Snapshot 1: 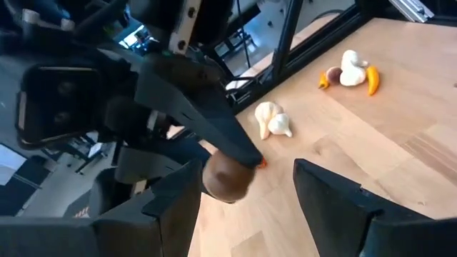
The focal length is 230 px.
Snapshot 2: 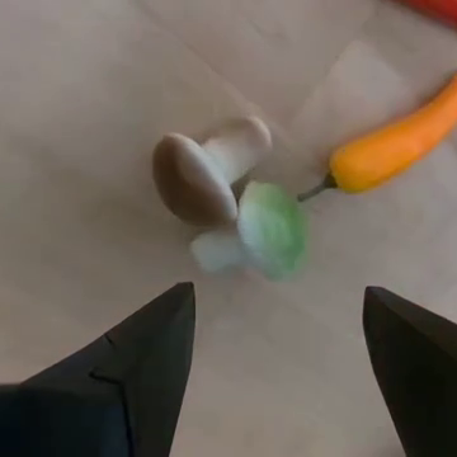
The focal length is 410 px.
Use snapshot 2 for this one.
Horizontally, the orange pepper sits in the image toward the right.
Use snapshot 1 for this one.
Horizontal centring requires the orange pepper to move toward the left.
